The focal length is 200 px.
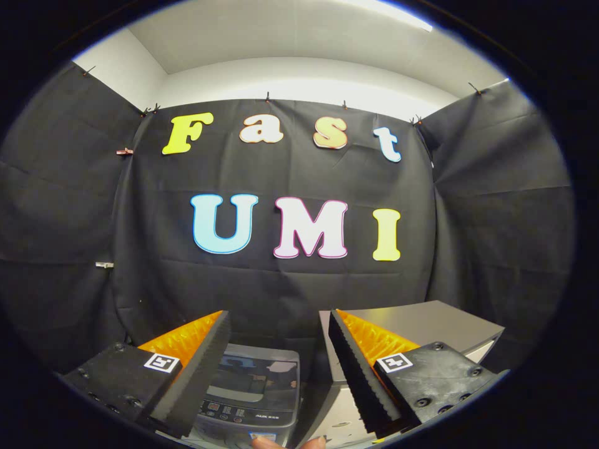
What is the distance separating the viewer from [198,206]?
33.92 inches

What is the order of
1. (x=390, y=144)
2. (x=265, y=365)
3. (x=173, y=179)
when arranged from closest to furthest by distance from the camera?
(x=265, y=365), (x=173, y=179), (x=390, y=144)

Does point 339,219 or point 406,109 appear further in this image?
point 406,109

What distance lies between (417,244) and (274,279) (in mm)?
770

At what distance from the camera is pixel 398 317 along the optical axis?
393 mm

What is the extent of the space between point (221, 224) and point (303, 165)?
0.51 metres

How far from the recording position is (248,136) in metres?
0.95

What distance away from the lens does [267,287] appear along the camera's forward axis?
33.51 inches

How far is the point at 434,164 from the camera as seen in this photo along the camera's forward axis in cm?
103.2

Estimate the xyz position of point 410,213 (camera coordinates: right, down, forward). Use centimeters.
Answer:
(60.9, -7.4, 100.4)

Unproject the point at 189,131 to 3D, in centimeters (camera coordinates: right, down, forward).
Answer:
(-59.3, -60.7, 90.2)

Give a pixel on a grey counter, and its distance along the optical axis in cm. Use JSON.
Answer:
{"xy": [427, 324], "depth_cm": 32.5}

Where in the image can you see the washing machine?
(253, 393)

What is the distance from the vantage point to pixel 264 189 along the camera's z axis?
0.93 meters

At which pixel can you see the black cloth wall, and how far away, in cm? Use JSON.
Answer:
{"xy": [277, 292], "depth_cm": 85.4}

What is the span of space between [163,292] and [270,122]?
1.16 m

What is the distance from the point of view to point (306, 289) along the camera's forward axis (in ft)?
2.86

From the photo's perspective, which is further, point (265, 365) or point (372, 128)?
point (372, 128)

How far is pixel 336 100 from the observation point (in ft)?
3.55

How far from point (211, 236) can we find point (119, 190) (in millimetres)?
636
